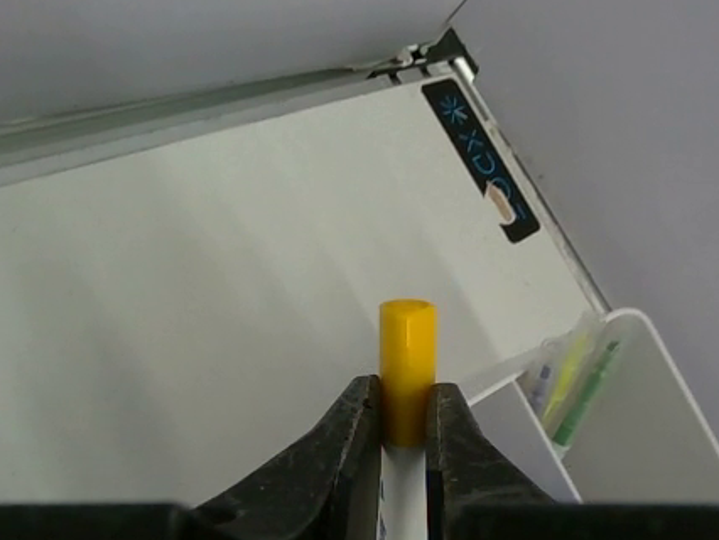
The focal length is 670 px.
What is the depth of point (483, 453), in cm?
9.9
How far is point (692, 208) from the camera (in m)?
0.40
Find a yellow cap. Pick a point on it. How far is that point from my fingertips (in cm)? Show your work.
Where the fingertips would meet: pixel (407, 396), depth ≈ 14.9 cm
Yellow cap: pixel (407, 343), depth ≈ 13.3 cm
Ahead = object depth − fingertip depth = 13.3 − 14.9 = -1.6 cm
Right of the fingertips ≈ 0.1 cm
Down from the fingertips ≈ -1.2 cm
Distance = √(ahead² + right² + down²) = √((-1.6)² + 0.1² + (-1.2)²) = 2.0 cm
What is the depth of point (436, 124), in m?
0.40
